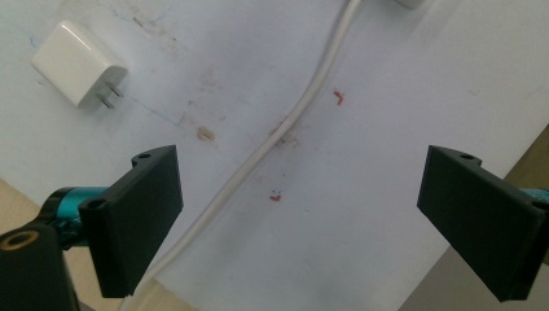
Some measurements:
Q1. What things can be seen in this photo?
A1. A white plug with two prongs, a white cable, part of another white object at the top edge, a marked white surface, and two dark gripper fingers.

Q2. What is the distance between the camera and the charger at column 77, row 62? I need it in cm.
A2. 20.9 cm

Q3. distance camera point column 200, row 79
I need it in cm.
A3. 23.0 cm

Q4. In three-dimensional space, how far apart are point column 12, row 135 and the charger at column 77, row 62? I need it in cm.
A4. 10.7 cm

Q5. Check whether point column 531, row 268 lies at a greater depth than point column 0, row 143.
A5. Nope

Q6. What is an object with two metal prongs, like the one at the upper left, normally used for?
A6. Plugging into a power outlet

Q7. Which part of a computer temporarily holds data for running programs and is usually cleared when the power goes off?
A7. RAM

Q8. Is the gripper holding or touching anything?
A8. No, the gripper's fingers are open with nothing held between them.

